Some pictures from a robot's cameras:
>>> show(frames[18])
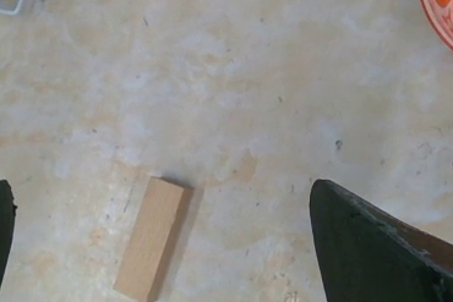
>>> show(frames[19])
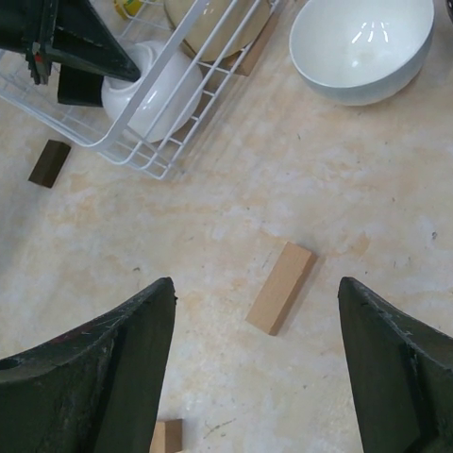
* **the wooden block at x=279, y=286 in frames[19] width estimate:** 2.8 centimeters
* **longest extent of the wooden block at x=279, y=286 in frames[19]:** 7.5 centimeters
